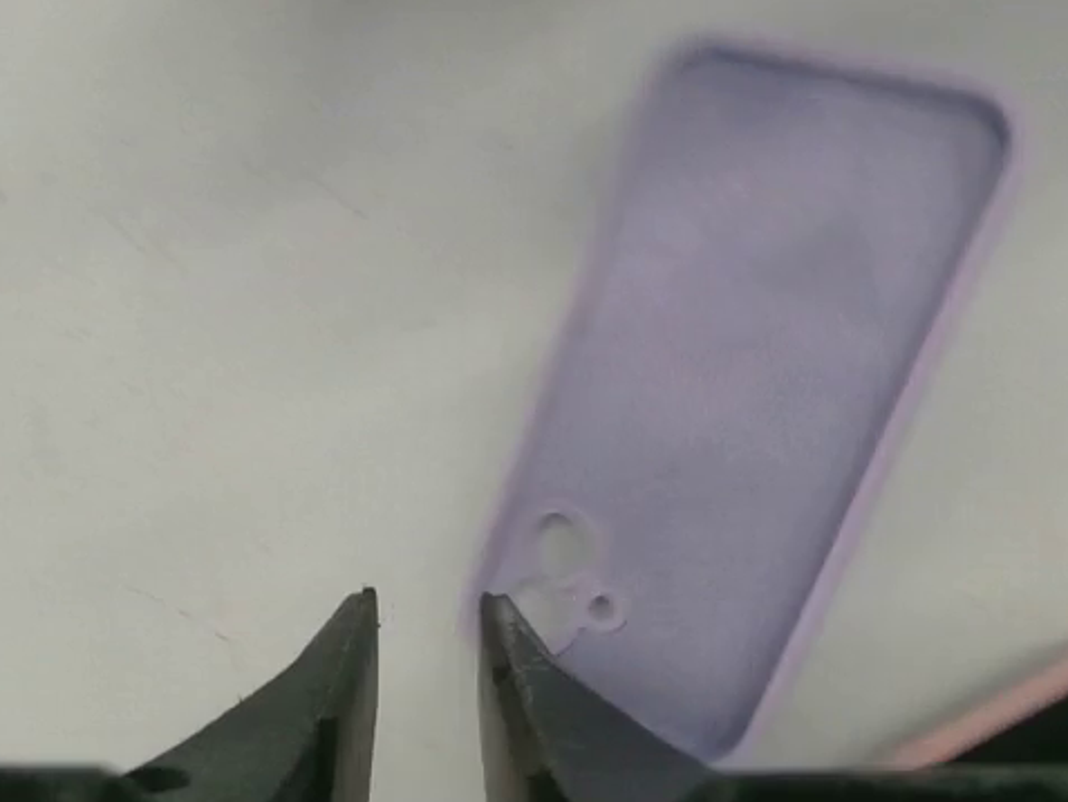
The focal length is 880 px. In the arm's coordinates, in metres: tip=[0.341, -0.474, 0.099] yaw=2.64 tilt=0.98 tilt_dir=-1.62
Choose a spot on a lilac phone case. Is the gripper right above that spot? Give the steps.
Lilac phone case: at (755, 325)
Going straight down, the gripper lands at: (608, 559)
Gap right in the picture ≈ 0.036 m
Gap up in the picture ≈ 0.054 m
Picture right, in the arm's axes = (cos(yaw), sin(yaw)) = (cos(2.64), sin(2.64)) = (-0.877, 0.481)
Picture up, in the arm's axes = (-sin(yaw), cos(yaw)) = (-0.481, -0.877)
Move = gap right · picture right + gap up · picture up = 0.036 · (-0.877, 0.481) + 0.054 · (-0.481, -0.877) = (-0.058, -0.030) m
New position = tip + move = (0.341, -0.474) + (-0.058, -0.030) = (0.283, -0.504) m
Length of the move = √((-0.058)² + (-0.030)²) = 0.065 m
Lined up (within 0.02 m)? 0.065 ≥ 0.02, so no
